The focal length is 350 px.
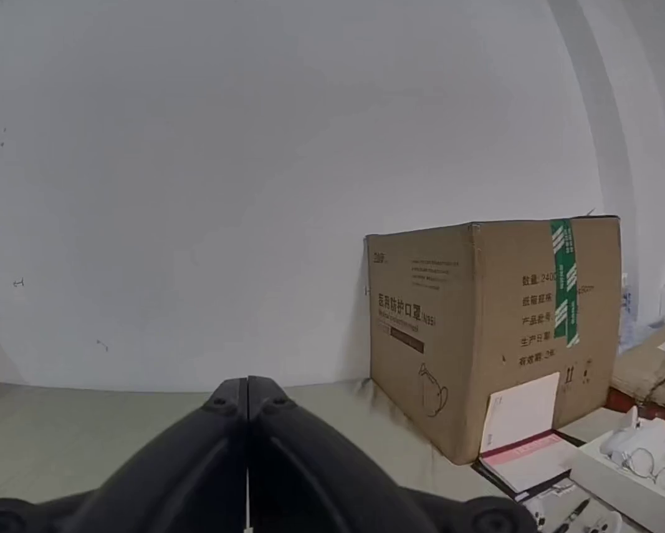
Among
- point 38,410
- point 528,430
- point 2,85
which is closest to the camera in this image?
point 528,430

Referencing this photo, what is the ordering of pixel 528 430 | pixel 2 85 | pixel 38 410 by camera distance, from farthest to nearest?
pixel 2 85 > pixel 38 410 > pixel 528 430

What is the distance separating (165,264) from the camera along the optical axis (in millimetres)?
1060

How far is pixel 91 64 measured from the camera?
0.94m

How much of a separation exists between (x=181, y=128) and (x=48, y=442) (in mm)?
1050

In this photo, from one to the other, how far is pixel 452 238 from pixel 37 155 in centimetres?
134.4

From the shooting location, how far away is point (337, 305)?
3.997ft

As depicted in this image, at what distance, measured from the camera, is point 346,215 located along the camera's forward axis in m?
1.21

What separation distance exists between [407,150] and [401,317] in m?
0.63

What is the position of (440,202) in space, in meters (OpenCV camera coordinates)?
(0.415, -0.230, 1.299)

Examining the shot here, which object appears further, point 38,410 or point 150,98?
point 150,98

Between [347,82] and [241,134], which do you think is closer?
[241,134]

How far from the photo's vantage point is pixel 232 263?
1.12 meters

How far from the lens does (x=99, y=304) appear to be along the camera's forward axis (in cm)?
100.1

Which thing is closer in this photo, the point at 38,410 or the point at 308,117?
the point at 38,410

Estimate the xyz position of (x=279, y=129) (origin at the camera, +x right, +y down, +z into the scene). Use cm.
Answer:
(-16.9, -46.9, 114.3)

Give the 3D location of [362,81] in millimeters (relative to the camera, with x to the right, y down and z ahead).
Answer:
(140, -679, 1212)

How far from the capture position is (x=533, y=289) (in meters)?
0.68

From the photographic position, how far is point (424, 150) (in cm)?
127.9

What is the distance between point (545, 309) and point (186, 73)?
1.29 m

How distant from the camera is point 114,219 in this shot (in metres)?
1.01

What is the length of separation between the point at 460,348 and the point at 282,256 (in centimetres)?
66.3

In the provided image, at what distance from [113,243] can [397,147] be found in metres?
1.06
